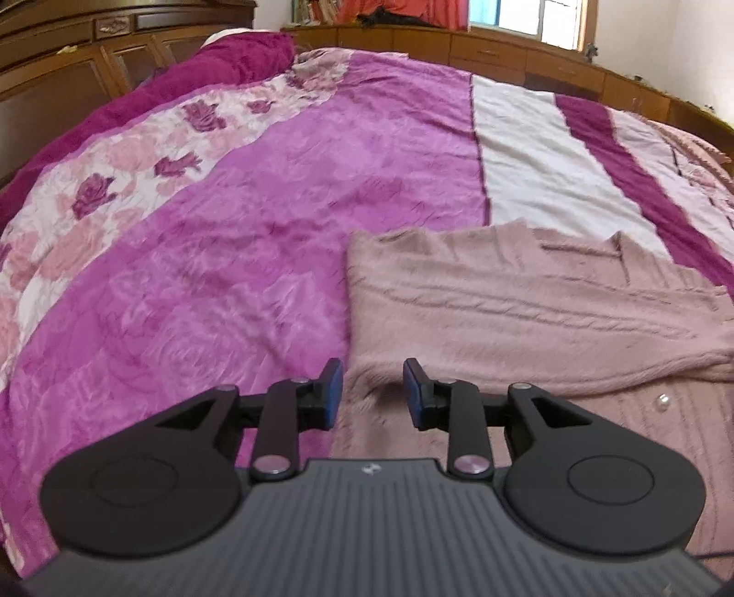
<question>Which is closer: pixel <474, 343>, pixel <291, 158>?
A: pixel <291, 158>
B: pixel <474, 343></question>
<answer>B</answer>
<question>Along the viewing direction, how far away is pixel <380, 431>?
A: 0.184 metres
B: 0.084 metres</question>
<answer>A</answer>
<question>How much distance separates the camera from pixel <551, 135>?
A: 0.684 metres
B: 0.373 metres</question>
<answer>A</answer>
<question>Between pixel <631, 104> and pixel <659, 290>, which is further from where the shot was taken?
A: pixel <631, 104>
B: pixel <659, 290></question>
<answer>A</answer>
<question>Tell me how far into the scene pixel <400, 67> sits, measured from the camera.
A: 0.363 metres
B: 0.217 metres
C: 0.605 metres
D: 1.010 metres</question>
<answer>D</answer>
